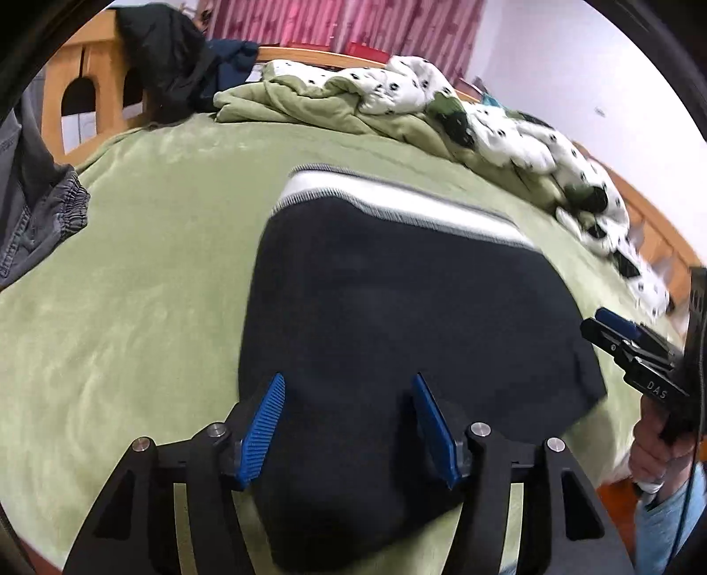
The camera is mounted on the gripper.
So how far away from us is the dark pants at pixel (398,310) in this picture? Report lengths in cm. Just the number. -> 16.7
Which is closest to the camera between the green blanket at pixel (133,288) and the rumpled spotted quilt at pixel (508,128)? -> green blanket
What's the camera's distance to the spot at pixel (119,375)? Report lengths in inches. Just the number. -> 4.9
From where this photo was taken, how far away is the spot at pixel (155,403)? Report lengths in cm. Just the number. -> 12.3
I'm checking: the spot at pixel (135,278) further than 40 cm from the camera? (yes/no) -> No.
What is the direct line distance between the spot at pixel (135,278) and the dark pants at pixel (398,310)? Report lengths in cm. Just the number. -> 21.2
